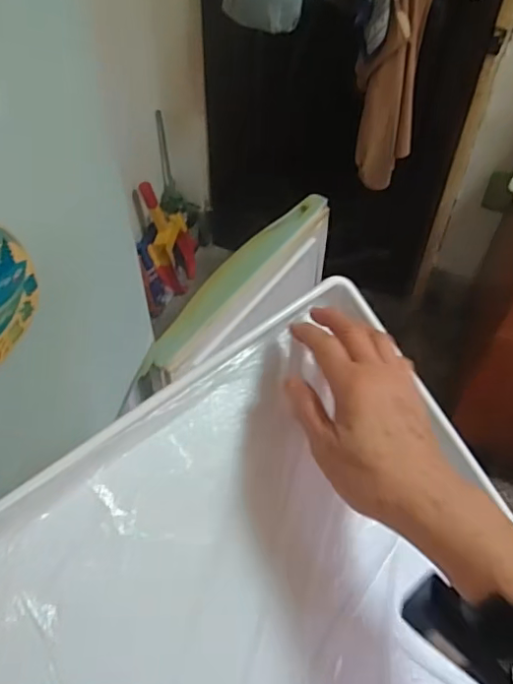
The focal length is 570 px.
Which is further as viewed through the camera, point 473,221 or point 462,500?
point 473,221

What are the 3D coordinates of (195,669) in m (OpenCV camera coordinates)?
(-0.040, 0.214, 0.381)

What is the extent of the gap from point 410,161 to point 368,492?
56.96 inches

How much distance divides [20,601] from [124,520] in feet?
0.248

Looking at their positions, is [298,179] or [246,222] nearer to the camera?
[298,179]

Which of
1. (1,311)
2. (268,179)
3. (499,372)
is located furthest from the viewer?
(268,179)

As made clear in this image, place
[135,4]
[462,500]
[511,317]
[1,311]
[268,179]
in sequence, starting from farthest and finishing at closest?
[268,179], [135,4], [511,317], [1,311], [462,500]

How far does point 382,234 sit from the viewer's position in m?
1.737

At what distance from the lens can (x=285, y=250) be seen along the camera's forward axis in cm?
111.3

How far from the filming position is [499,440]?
147.7 cm

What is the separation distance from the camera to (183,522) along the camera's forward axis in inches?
15.88

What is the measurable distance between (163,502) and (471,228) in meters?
1.551

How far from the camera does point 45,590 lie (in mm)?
365

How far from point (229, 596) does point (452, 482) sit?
176 millimetres

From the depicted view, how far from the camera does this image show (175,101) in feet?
5.683

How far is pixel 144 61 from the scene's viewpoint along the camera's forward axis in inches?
63.99

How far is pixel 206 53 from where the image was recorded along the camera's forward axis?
1.615 metres

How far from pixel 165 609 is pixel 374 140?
4.641 ft

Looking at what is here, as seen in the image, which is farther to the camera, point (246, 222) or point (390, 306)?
point (246, 222)

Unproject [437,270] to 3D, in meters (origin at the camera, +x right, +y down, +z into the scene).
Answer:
(0.595, -0.237, 1.837)

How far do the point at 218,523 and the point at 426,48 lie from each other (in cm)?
137.7

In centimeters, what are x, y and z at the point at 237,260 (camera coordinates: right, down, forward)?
(-3.6, -16.0, 109.4)

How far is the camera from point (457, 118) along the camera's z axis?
1493mm
